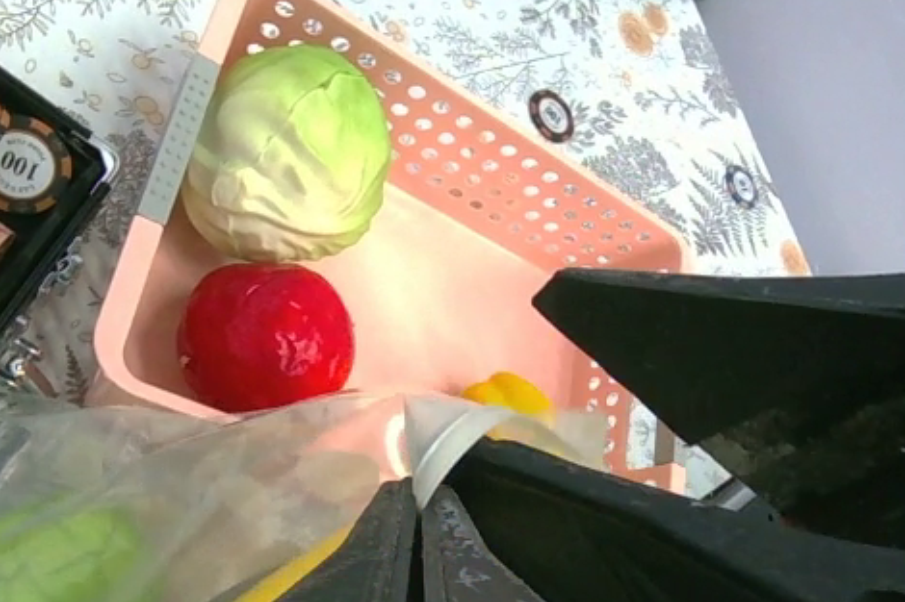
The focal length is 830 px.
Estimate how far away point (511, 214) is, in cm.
48.5
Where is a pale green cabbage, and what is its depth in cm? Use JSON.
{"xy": [291, 154], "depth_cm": 33.3}
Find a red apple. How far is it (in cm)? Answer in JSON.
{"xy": [264, 333], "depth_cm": 33.7}
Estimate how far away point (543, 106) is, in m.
0.576
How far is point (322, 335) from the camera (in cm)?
35.0
